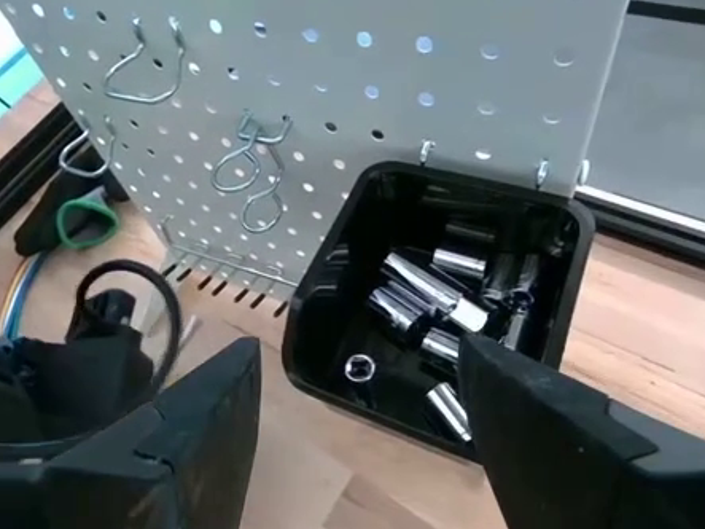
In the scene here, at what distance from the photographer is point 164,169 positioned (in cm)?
36.3

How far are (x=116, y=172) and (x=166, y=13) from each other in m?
0.191

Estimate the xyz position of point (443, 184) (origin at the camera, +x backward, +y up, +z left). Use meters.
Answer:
(-0.240, 0.037, -0.041)

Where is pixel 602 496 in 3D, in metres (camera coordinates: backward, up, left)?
(-0.063, -0.028, -0.030)

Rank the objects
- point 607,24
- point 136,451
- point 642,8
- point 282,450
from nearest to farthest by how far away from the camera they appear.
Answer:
1. point 136,451
2. point 607,24
3. point 282,450
4. point 642,8

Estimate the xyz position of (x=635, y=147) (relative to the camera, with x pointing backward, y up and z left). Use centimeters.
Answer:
(-149.5, 32.8, -79.1)

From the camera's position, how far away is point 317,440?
0.402 meters

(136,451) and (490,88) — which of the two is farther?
(490,88)

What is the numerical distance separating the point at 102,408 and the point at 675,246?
1.413 feet

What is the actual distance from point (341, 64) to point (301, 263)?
0.192m

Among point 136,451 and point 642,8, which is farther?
point 642,8

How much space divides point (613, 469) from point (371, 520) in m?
0.346

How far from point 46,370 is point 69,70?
0.616 ft

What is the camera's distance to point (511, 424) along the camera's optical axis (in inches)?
3.30

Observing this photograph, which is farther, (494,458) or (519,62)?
(519,62)

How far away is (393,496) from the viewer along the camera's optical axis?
1.224 feet

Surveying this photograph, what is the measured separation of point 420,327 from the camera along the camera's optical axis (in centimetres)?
24.0

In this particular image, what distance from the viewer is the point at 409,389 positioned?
0.233 metres

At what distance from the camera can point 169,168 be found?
0.358 metres

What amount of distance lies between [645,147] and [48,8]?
1.575 m

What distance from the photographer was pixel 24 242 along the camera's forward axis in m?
0.541

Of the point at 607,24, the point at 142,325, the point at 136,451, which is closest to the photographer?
the point at 136,451

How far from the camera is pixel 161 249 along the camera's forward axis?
1.743 ft
